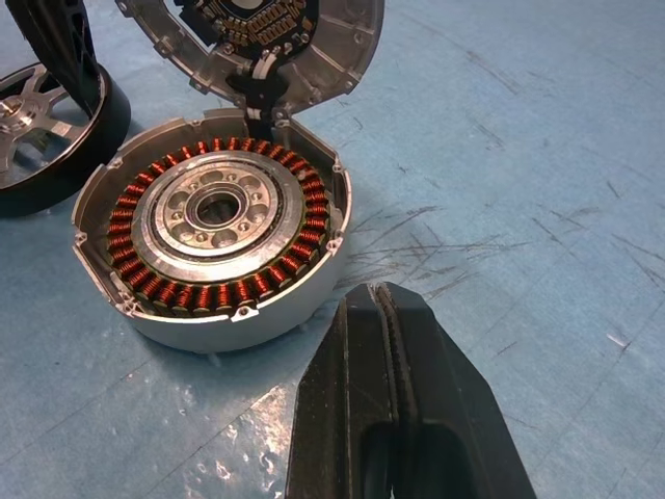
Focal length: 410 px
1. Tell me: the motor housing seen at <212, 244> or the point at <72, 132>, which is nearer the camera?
The motor housing seen at <212, 244>
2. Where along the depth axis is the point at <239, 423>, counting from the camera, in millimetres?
131 millimetres
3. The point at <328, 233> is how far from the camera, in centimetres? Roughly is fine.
15 centimetres
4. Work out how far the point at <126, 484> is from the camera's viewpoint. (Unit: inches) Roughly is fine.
5 inches
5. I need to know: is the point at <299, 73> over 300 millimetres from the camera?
Nope
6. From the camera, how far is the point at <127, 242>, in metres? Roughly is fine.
0.14 metres
